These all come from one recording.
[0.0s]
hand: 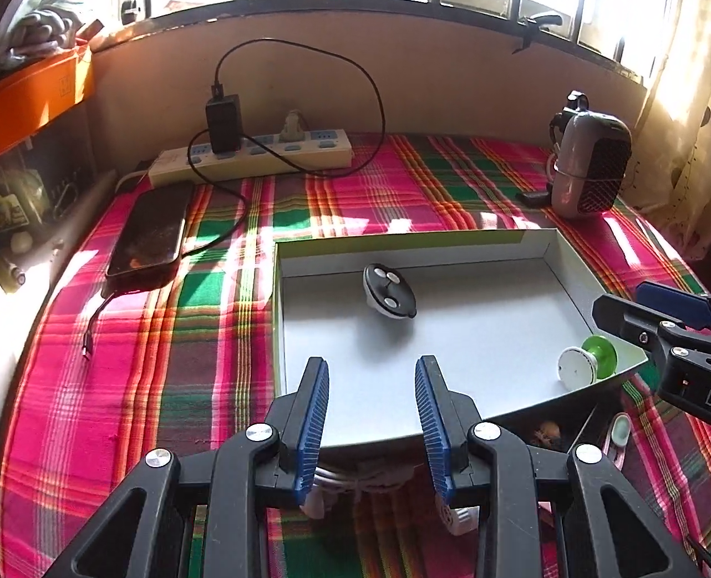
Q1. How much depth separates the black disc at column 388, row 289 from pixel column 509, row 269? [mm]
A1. approx. 45 millimetres

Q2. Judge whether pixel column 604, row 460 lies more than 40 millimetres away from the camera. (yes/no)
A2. yes

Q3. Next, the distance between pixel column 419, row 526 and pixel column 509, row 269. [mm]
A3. approx. 217 millimetres

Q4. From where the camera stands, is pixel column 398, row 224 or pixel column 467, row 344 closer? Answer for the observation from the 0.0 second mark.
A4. pixel column 467, row 344

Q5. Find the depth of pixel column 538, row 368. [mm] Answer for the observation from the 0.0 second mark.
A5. approx. 208 millimetres

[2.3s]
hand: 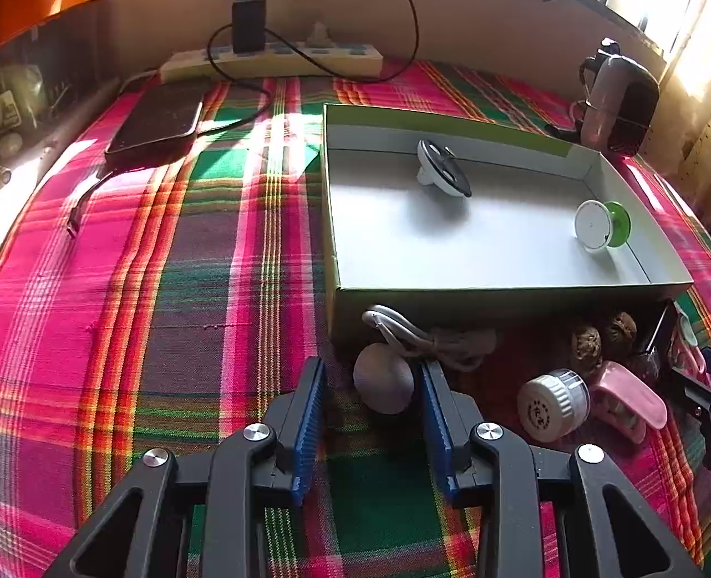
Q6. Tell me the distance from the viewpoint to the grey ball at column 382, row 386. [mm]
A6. approx. 111 millimetres

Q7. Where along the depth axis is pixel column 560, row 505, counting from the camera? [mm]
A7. approx. 60 millimetres

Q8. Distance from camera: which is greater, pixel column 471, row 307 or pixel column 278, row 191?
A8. pixel column 278, row 191

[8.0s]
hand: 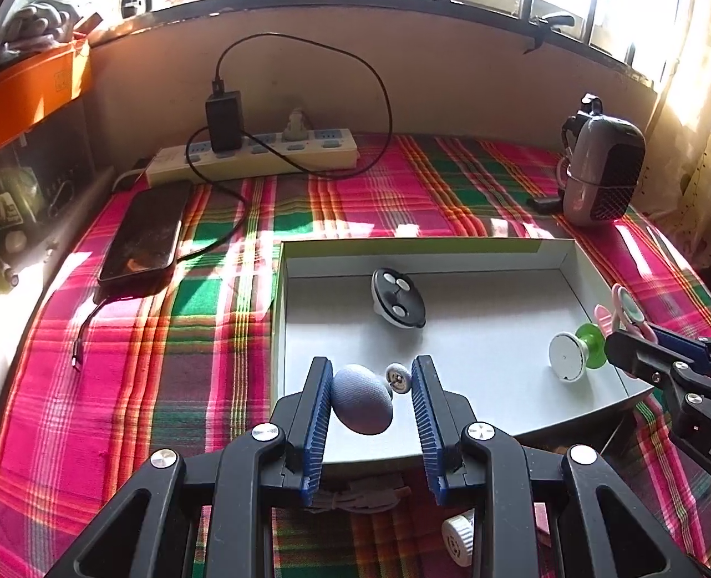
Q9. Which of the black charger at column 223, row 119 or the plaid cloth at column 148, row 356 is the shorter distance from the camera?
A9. the plaid cloth

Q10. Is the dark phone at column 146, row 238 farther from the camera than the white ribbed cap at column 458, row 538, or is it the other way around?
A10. the dark phone

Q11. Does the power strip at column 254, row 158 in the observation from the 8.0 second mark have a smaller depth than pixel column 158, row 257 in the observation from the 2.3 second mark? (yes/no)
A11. no

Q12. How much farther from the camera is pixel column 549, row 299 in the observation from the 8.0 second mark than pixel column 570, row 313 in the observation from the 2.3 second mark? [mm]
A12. 107 millimetres

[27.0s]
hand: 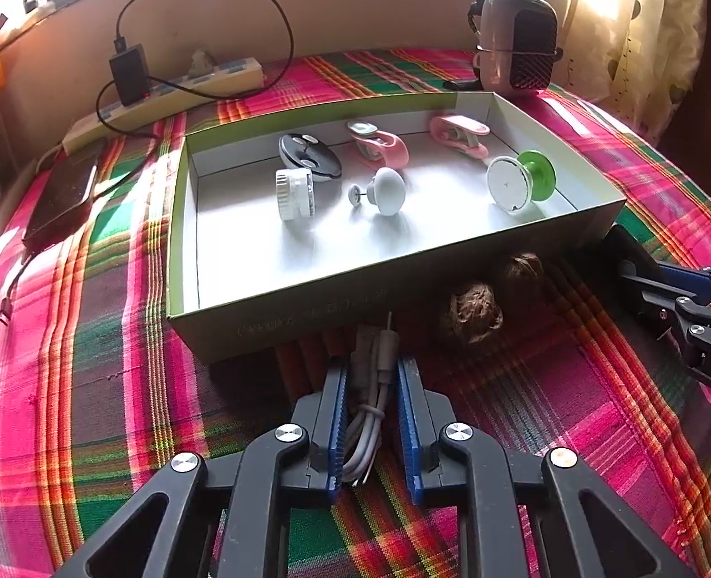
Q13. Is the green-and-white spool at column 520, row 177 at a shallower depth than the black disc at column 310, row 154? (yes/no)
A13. yes

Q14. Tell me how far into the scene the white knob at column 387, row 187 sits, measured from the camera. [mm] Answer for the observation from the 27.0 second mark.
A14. approx. 169 millimetres

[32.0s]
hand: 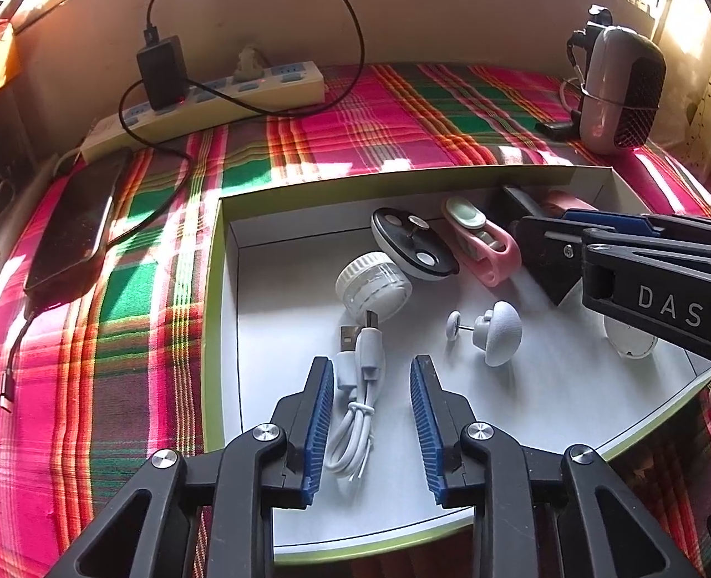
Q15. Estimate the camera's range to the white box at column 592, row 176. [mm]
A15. approx. 175 millimetres

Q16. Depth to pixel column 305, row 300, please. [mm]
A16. approx. 155 millimetres

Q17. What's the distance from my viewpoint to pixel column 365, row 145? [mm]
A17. approx. 241 millimetres

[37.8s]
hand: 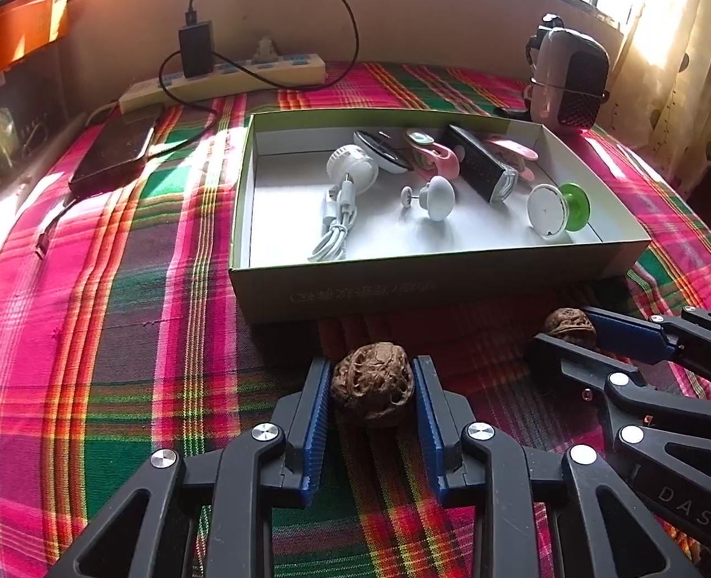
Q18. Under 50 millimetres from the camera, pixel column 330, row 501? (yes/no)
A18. no

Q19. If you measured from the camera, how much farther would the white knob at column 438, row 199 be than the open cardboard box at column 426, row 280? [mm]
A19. approx. 41 millimetres

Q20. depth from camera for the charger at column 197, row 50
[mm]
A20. approx. 297 millimetres

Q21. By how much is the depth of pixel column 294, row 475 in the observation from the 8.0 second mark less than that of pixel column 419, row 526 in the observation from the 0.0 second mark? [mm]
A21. 72 millimetres

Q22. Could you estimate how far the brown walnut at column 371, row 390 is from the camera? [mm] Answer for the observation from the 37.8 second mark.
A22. approx. 103 millimetres

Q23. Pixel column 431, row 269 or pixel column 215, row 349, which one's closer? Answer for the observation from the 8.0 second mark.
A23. pixel column 215, row 349

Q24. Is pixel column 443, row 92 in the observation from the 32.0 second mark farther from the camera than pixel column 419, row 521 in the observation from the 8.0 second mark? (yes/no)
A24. yes

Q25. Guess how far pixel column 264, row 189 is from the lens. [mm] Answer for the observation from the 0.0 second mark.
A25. approx. 361 millimetres

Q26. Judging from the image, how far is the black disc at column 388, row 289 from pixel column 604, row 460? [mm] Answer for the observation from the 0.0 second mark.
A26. approx. 181 millimetres

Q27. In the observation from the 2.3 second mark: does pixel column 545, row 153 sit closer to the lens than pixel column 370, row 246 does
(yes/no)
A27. no

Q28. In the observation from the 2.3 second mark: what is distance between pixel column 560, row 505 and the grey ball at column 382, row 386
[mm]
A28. approx. 68 millimetres

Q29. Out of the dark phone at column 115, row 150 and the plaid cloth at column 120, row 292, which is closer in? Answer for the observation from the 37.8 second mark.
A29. the plaid cloth

